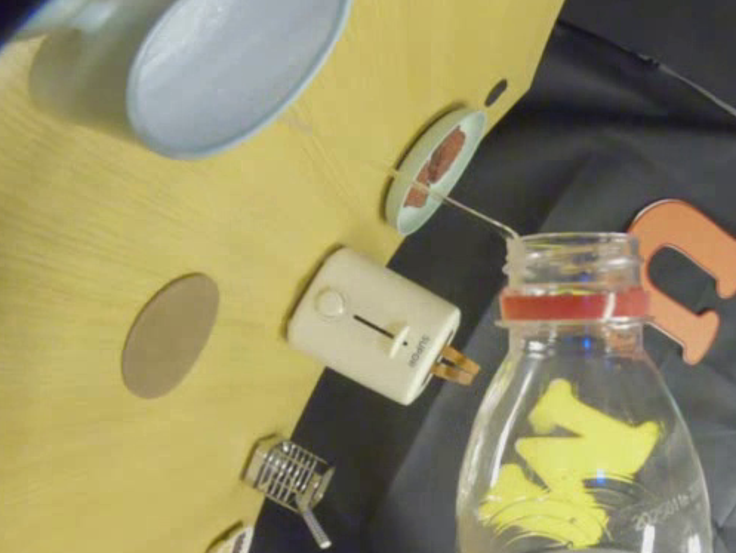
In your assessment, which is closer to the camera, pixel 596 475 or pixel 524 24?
pixel 596 475

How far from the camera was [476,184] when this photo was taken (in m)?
0.909

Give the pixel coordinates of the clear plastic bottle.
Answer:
(582, 525)

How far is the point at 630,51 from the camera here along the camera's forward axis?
0.912m

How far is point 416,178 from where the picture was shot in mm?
661

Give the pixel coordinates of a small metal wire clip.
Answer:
[290, 476]

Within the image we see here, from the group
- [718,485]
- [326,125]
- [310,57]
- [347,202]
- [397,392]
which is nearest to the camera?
[310,57]

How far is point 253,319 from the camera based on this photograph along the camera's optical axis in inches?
19.69

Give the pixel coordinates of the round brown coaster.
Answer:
[169, 335]

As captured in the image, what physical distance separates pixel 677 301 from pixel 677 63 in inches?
25.31

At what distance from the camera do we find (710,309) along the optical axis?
32.72 inches

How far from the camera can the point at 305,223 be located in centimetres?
49.9

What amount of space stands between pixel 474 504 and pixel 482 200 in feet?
2.819

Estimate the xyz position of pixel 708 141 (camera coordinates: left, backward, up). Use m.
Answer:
(-0.711, -0.880, 0.403)

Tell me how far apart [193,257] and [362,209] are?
12.38 inches

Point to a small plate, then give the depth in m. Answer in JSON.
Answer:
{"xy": [437, 169], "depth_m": 0.695}

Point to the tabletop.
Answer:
(25, 495)

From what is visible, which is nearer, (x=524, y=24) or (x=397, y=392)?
(x=397, y=392)

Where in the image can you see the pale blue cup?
[218,51]

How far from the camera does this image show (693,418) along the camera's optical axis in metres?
0.798

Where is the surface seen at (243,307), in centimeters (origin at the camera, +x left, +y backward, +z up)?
(12.3, -46.4, -2.7)

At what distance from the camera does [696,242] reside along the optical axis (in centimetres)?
85.3

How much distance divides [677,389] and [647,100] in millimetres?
759
